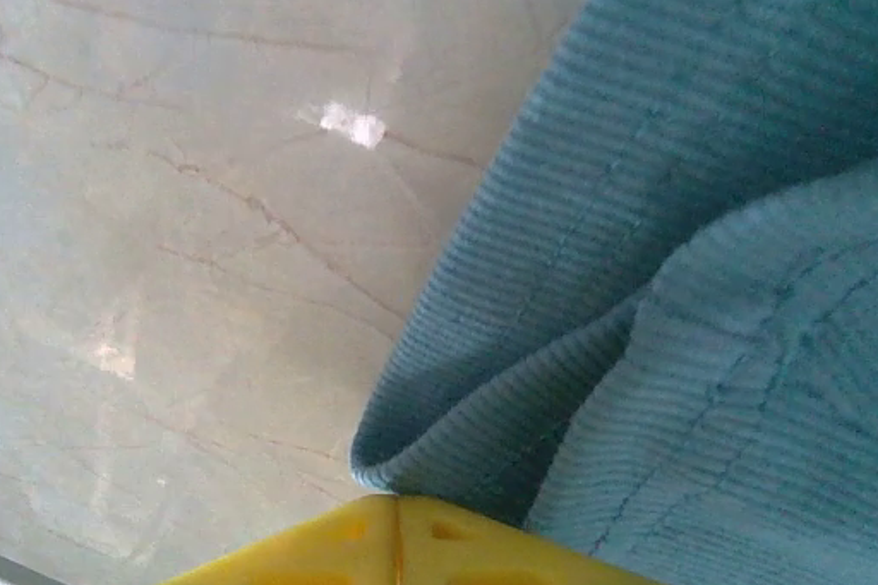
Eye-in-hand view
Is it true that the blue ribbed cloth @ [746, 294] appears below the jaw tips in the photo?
No
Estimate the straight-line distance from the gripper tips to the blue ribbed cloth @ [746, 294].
Approximately 5.4 cm
